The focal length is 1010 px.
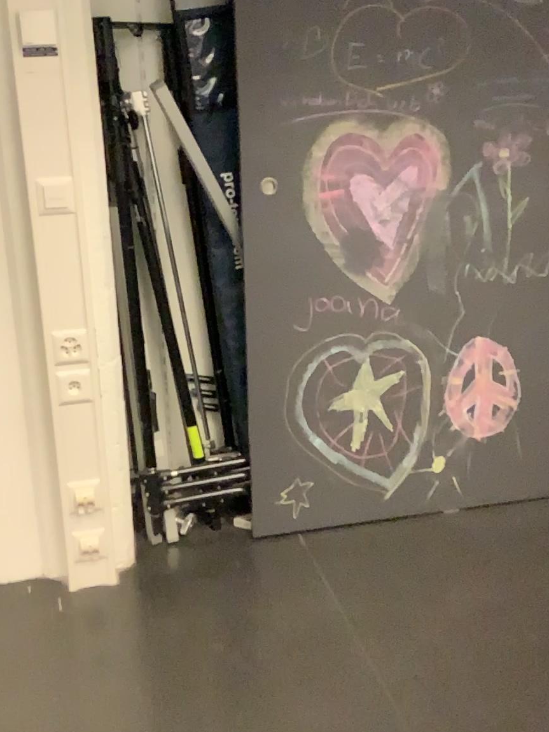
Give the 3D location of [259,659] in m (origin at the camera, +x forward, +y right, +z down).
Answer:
(2.48, -0.04, 0.71)

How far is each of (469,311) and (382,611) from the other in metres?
0.90

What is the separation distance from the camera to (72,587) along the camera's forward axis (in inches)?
110

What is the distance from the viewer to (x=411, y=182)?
277 centimetres

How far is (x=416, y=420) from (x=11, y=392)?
118 cm

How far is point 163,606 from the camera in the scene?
271 cm

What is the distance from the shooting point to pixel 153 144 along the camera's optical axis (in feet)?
9.43

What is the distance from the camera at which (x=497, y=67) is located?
2.73 m

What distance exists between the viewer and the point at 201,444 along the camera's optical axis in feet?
10.3

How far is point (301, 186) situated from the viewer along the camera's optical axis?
2.70 metres

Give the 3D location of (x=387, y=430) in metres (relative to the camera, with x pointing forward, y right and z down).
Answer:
(3.01, 0.34, 0.19)

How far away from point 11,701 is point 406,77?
185 cm

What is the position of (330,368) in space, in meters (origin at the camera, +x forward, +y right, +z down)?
(2.91, 0.16, 0.01)

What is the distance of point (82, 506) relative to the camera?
8.96 feet

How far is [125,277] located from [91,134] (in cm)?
60

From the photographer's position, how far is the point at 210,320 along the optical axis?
2.95m
